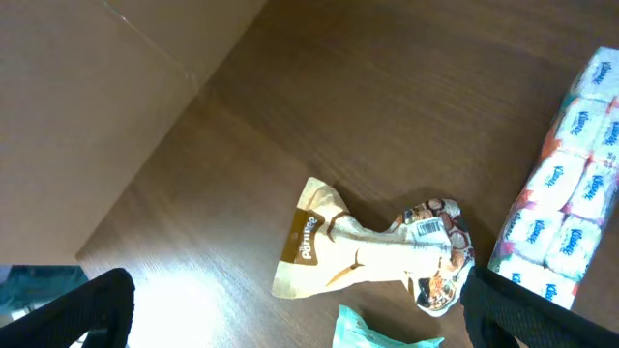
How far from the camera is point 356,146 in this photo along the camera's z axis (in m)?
0.435

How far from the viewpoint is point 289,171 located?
46.1 cm

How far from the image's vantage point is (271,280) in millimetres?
422

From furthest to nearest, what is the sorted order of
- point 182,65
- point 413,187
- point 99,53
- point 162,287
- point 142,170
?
1. point 142,170
2. point 182,65
3. point 162,287
4. point 99,53
5. point 413,187

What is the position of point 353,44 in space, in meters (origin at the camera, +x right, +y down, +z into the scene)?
(0.068, -0.203, 0.488)

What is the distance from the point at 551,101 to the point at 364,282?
0.308 metres

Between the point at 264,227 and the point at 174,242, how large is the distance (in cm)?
16.2

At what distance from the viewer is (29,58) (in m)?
0.376

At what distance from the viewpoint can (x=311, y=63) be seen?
505mm

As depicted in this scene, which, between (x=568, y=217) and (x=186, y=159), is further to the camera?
(x=186, y=159)

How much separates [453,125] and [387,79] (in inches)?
4.50

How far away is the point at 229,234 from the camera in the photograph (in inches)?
18.34

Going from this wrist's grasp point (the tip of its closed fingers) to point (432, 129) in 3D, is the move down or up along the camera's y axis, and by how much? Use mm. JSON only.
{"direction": "up", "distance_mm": 93}

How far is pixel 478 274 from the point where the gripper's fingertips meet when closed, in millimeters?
47

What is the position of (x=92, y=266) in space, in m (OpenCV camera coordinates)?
(-0.384, 0.161, 0.549)

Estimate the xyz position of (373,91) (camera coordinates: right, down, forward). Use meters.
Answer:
(0.092, -0.120, 0.450)

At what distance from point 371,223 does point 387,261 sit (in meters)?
0.064

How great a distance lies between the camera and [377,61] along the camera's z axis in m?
0.463

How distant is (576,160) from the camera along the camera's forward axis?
0.917 feet

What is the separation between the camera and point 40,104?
0.408 meters

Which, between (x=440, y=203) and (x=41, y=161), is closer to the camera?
(x=440, y=203)

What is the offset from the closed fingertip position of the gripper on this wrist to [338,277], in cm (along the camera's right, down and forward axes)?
(3.6, 8.9, 27.9)

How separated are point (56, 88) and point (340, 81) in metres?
0.389

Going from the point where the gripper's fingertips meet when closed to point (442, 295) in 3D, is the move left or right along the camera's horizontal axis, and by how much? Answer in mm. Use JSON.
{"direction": "right", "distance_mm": 40}

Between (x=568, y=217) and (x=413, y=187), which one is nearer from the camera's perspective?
(x=568, y=217)

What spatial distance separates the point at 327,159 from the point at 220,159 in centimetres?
18.5

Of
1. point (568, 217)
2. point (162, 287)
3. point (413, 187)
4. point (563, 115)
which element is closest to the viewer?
point (568, 217)
